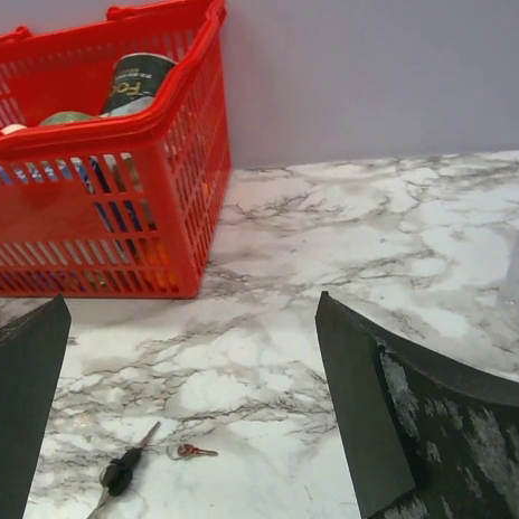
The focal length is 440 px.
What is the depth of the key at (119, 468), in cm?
37.5
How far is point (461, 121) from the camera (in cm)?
56.6
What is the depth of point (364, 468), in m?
0.107
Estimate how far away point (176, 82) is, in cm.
34.8
